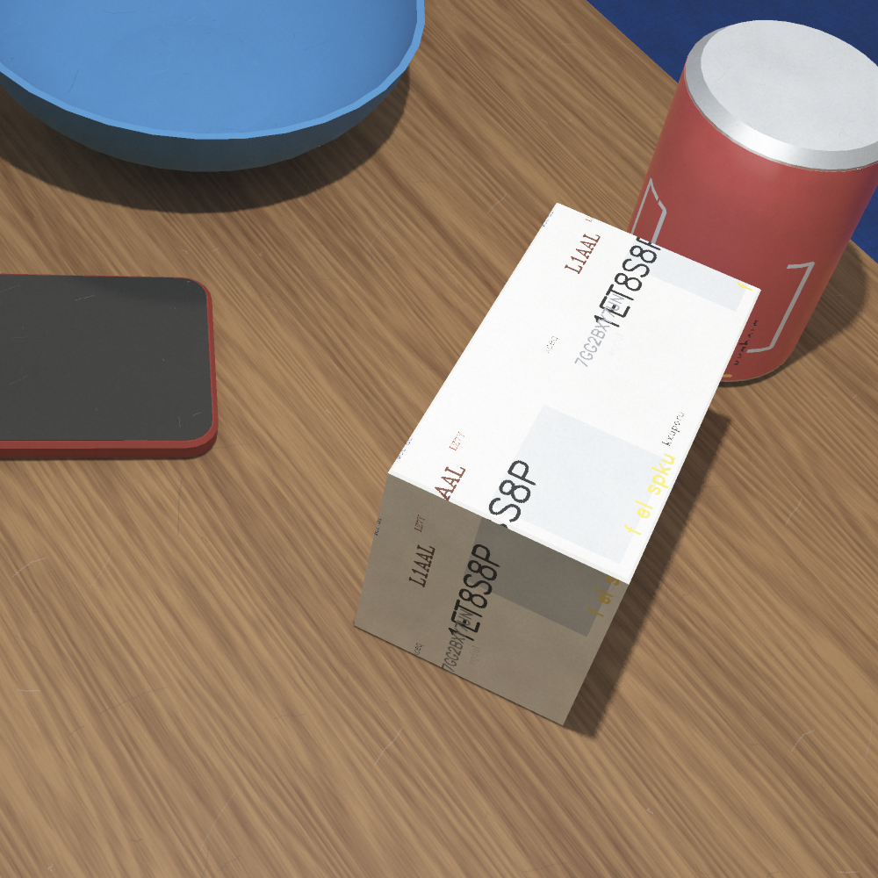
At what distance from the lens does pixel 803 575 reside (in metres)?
0.505

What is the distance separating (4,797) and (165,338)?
16.8cm

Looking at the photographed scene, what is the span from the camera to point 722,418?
0.544m

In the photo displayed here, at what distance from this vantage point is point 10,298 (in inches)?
20.25

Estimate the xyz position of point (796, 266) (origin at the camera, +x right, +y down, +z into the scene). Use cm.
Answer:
(12.0, -5.8, 50.6)

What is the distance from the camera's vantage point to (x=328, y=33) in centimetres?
62.5

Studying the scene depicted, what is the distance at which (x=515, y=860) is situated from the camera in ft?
1.396

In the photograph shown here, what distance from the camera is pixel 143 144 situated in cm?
52.3

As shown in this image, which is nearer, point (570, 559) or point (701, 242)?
point (570, 559)

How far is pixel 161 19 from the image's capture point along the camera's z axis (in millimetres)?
627

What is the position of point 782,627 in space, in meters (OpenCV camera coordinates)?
(0.111, 0.061, 0.491)

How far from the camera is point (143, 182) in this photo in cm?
57.2

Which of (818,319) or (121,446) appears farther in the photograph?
(818,319)

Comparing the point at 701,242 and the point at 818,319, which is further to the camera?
the point at 818,319

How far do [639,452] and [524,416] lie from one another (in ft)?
0.110

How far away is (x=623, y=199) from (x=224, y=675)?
27.1cm

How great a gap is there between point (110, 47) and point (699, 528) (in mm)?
307

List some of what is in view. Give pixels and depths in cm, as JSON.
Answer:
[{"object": "can", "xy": [765, 172], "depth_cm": 47.5}]
